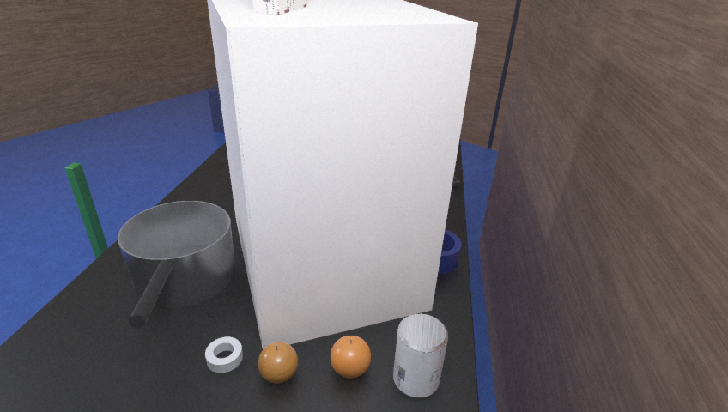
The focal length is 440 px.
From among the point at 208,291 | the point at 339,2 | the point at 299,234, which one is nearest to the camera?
the point at 299,234

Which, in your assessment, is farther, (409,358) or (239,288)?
(239,288)

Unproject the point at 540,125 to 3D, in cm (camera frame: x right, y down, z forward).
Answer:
(56.7, -25.8, 142.4)

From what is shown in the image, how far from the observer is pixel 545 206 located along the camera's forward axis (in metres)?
1.264

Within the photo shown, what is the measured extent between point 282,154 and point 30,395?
20.84 inches

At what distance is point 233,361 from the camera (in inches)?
27.76

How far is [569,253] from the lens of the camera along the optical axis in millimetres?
1029

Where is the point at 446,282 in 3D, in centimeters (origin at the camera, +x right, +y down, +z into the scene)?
(17.1, 15.8, 91.3)

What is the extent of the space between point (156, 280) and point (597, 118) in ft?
3.020

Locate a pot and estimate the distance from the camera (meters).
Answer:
(175, 239), 0.961 meters

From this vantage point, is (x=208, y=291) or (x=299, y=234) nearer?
(x=299, y=234)

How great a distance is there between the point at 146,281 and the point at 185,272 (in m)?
0.074

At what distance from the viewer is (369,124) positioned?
59.9 cm

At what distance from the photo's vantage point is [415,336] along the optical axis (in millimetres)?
642

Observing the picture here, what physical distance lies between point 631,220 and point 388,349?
469mm

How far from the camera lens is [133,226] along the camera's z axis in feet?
2.854

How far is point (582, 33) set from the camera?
3.674 ft

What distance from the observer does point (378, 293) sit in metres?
0.771

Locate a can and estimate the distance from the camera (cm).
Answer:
(420,354), 62.7 cm
